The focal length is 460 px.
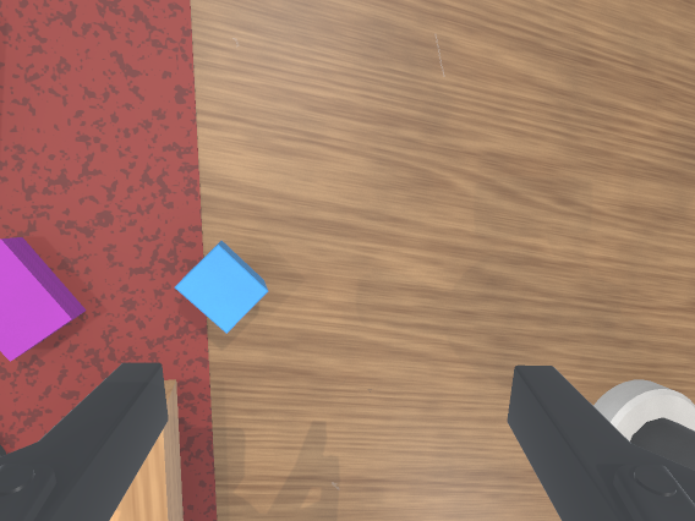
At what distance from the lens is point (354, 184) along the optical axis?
0.868ft

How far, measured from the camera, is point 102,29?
0.227 meters

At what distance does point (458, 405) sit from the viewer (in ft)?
0.962

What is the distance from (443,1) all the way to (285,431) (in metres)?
0.268

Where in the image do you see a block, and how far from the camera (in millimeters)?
[223, 286], 211 millimeters

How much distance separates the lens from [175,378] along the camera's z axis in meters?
0.250

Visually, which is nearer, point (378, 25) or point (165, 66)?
point (165, 66)

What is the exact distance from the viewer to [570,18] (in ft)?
0.941

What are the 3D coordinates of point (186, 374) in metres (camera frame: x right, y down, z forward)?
(-0.088, 0.063, 0.252)

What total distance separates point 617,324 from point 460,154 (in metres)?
0.166

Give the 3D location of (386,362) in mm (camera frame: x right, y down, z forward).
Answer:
(24, 62, 279)

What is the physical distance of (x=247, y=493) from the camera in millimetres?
267

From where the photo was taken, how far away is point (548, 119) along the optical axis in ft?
0.951

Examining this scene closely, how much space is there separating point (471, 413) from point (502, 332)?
0.186ft

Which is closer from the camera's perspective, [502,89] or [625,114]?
[502,89]

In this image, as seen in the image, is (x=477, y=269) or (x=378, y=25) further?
(x=477, y=269)

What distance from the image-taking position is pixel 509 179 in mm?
287

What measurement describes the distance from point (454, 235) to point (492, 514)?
191 millimetres
